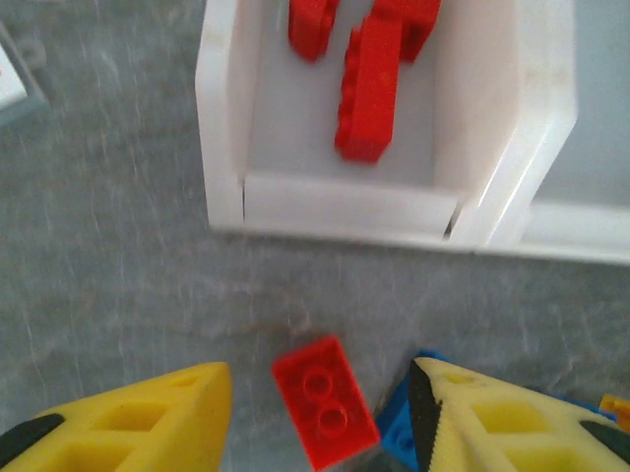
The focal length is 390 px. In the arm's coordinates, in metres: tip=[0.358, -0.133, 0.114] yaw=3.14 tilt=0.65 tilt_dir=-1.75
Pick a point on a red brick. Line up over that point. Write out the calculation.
Red brick: pixel (325, 401)
Where the gripper would land: (290, 344)
Error right in the image ≈ 0.014 m
Error up in the image ≈ -0.023 m
Image right, in the arm's axes = (cos(yaw), sin(yaw)) = (cos(3.14), sin(3.14)) = (-1.000, 0.002)
Image up, in the arm's axes = (-sin(yaw), cos(yaw)) = (-0.002, -1.000)
Move = error right × image right + error up × image up = 0.014 × (-1.000, 0.002) + (-0.023) × (-0.002, -1.000) = (-0.014, 0.023) m
New position = tip + move = (0.358, -0.133) + (-0.014, 0.023) = (0.344, -0.110) m
Distance to move = √((-0.014)² + 0.023²) = 0.027 m
Lined up already (within 0.02 m)? 0.027 ≥ 0.02, so no
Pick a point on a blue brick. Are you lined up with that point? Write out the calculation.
Blue brick: pixel (396, 425)
Where the gripper would land: (290, 344)
Error right in the image ≈ 0.046 m
Error up in the image ≈ -0.034 m
Image right, in the arm's axes = (cos(yaw), sin(yaw)) = (cos(3.14), sin(3.14)) = (-1.000, 0.002)
Image up, in the arm's axes = (-sin(yaw), cos(yaw)) = (-0.002, -1.000)
Move = error right × image right + error up × image up = 0.046 × (-1.000, 0.002) + (-0.034) × (-0.002, -1.000) = (-0.046, 0.034) m
New position = tip + move = (0.358, -0.133) + (-0.046, 0.034) = (0.312, -0.099) m
Distance to move = √((-0.046)² + 0.034²) = 0.057 m
Lined up (within 0.02 m)? 0.057 ≥ 0.02, so no
